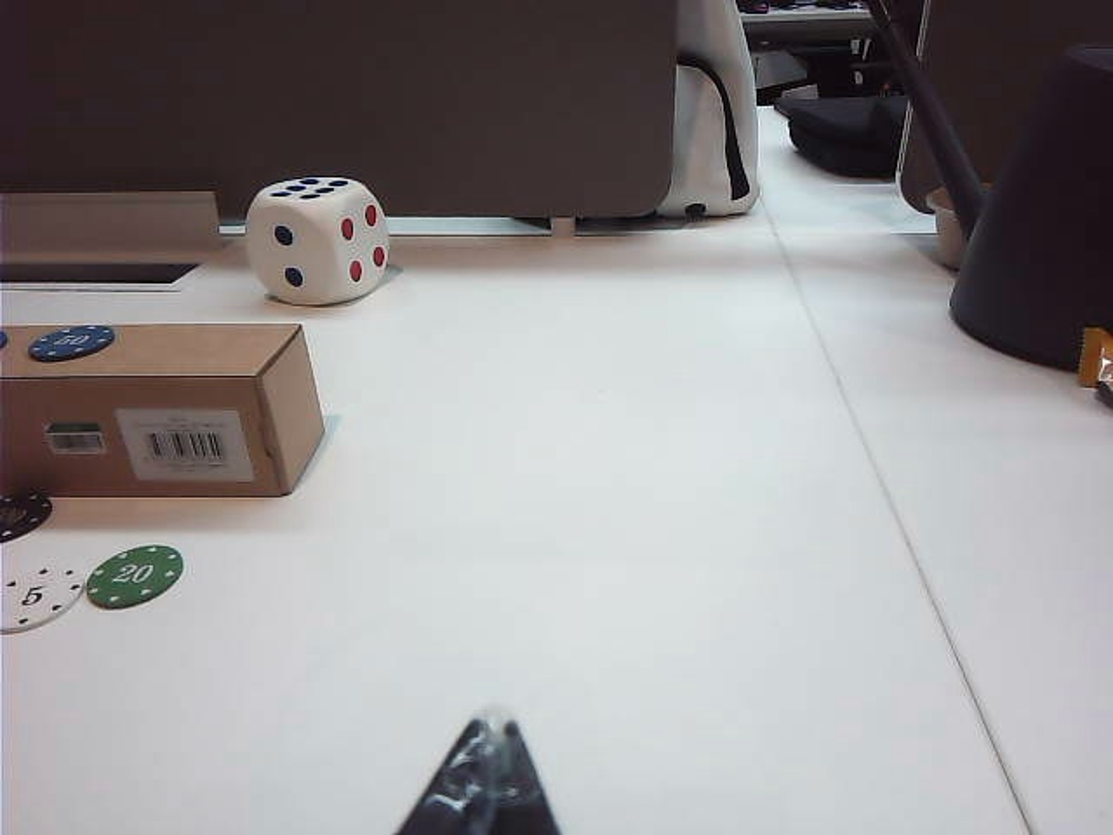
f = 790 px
distance camera the large white die at pixel (319, 239)
I need it in cm. Answer: 58.7 centimeters
In this image, is the large white die at pixel (319, 239) narrower than 20 centimeters? Reply YES or NO. Answer: YES
Could you work out the distance between the box at pixel (183, 409) and the green chip at pixel (136, 574) (cm)? Answer: 7.8 centimeters
Give the depth of the white chip at pixel (40, 595) relative to the camera. I need it in cm. Answer: 33.7 centimeters
Let me check the distance from the large white die at pixel (319, 239) to the white chip at pixel (40, 595). I need it in cm. Answer: 32.7 centimeters
